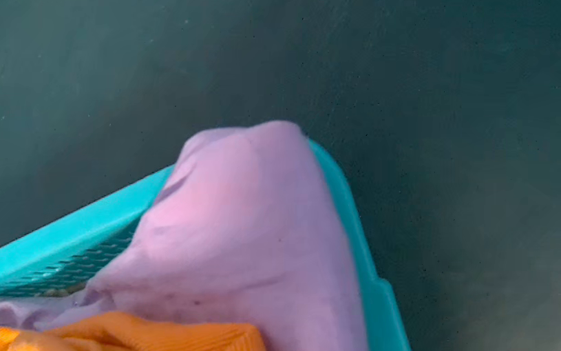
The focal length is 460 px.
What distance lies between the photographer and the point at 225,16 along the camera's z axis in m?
0.309

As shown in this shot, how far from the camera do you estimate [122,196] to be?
20.7 centimetres

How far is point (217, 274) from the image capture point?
0.163 meters

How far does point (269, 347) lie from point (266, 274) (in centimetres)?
2.3

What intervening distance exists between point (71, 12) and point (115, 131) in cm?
9.7

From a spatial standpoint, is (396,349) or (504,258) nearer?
(396,349)

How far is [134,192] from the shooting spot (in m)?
0.204

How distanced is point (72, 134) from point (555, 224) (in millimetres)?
319

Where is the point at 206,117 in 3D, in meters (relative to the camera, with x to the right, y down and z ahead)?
(-0.050, -0.033, 0.308)

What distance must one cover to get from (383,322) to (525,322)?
0.343 ft

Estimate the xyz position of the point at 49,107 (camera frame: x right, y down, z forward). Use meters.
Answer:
(-0.185, -0.049, 0.365)

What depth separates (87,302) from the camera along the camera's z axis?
0.198m

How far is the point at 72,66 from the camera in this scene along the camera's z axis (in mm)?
357

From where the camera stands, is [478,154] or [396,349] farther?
[478,154]

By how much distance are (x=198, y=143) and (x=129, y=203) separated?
5.5cm

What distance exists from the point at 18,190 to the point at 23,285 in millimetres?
161

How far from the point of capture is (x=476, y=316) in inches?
9.35

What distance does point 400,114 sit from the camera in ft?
0.860

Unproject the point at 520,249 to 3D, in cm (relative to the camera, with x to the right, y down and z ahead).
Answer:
(11.5, 3.5, 23.4)

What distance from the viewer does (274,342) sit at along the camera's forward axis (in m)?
0.151
